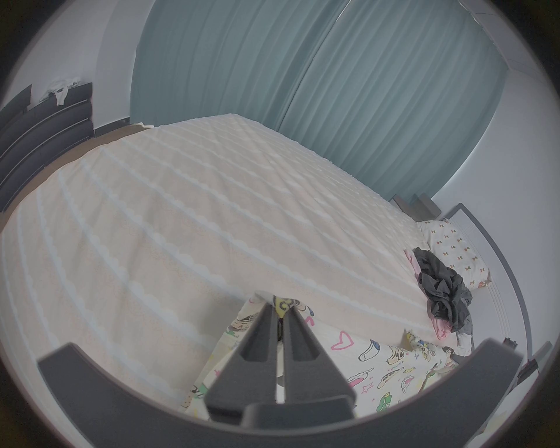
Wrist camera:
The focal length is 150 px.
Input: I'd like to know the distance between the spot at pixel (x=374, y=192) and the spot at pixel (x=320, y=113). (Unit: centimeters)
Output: Close to 70.9 cm.
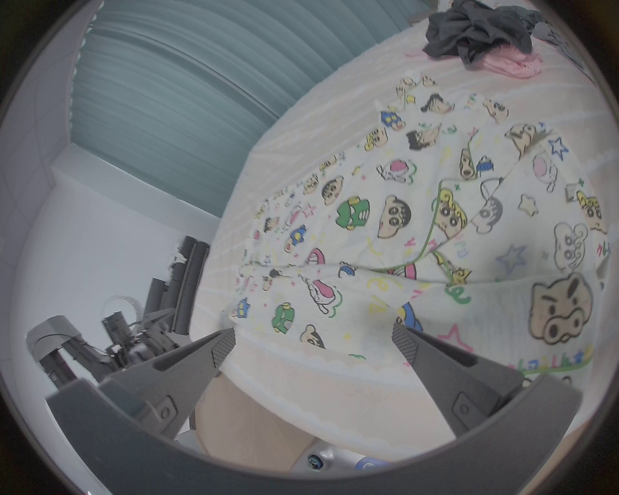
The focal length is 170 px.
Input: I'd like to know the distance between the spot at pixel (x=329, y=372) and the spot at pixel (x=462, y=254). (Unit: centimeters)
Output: Close to 18.2 cm.
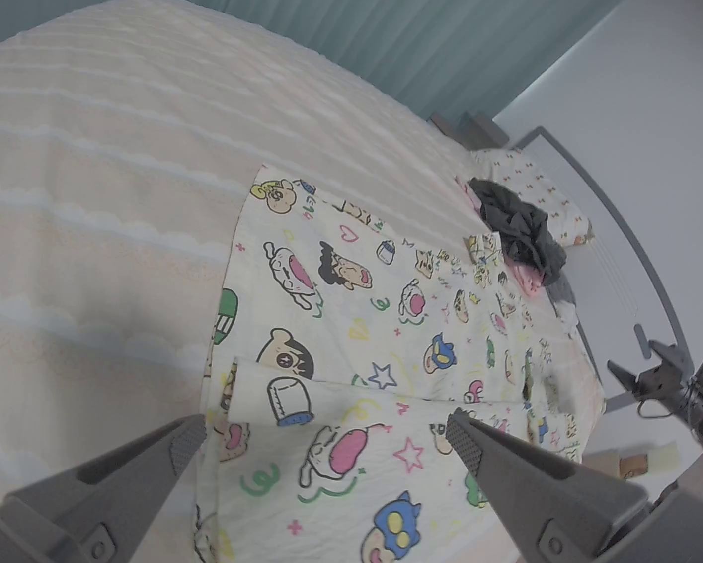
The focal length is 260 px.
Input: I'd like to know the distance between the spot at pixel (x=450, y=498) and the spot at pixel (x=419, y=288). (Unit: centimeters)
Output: Close to 21.0 cm.
